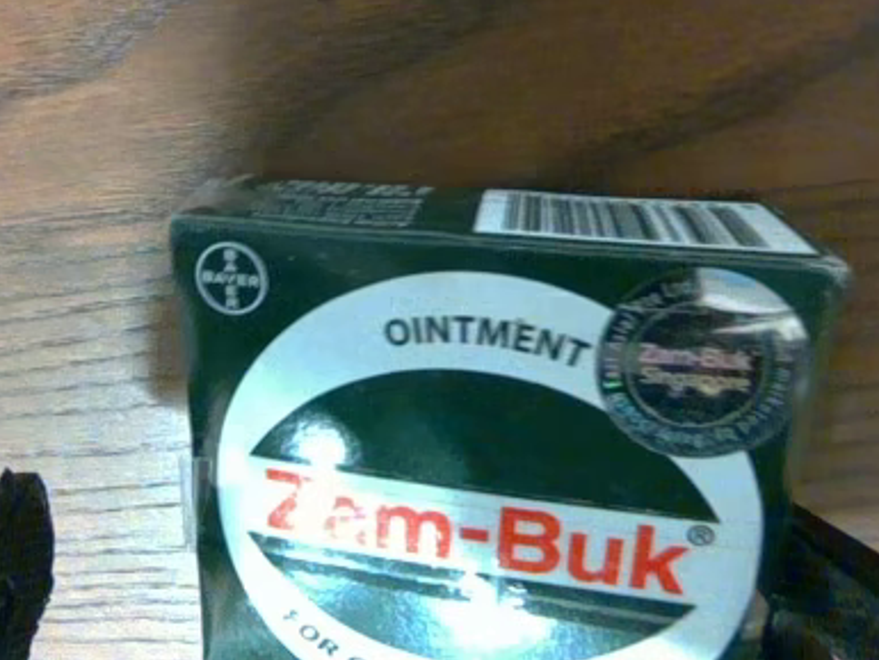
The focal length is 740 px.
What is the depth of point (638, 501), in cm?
7.1
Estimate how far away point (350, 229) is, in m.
0.07
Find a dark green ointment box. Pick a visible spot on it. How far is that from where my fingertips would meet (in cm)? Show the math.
Where the fingertips would meet: pixel (381, 538), depth ≈ 9.5 cm
Dark green ointment box: pixel (505, 368), depth ≈ 7.1 cm
Forward = object depth - fingertip depth = 7.1 - 9.5 = -2.4 cm
Right of the fingertips ≈ 1.2 cm
Down from the fingertips ≈ -2.5 cm
Distance = √(forward² + right² + down²) = √((-2.4)² + 1.2² + (-2.5)²) = 3.7 cm
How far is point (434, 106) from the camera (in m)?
0.09
